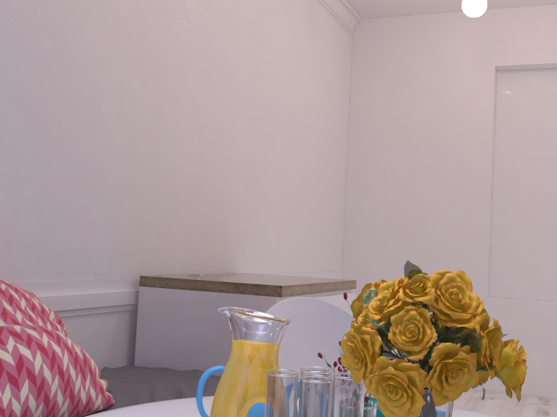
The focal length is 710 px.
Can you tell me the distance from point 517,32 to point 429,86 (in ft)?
2.51

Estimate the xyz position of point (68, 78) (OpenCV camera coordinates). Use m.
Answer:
(-0.77, -0.48, 2.64)

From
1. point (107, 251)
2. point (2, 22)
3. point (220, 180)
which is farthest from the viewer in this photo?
point (220, 180)

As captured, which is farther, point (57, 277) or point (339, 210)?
point (339, 210)

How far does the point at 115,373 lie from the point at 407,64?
3874mm

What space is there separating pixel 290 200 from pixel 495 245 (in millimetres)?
1814

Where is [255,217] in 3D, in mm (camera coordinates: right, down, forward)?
(-137, 52, 4204)

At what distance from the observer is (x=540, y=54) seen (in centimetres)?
533

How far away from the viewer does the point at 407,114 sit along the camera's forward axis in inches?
224

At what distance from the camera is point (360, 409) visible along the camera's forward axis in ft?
3.20

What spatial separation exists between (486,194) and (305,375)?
472 cm

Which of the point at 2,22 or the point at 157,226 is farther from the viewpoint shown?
the point at 157,226

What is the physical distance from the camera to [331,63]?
17.8 feet

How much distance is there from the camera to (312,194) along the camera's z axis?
512 cm

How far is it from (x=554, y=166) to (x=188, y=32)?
3.22m

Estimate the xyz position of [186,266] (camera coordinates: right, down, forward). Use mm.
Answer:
(-449, 285, 3473)

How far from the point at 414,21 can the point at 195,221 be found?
309 cm

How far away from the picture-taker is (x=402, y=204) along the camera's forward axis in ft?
18.6

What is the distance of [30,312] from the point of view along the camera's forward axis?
2016 millimetres

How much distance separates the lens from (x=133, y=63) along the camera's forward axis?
3.02 m

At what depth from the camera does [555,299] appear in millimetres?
5295

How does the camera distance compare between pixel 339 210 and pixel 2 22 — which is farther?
pixel 339 210

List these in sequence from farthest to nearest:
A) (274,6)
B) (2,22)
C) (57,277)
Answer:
(274,6), (57,277), (2,22)
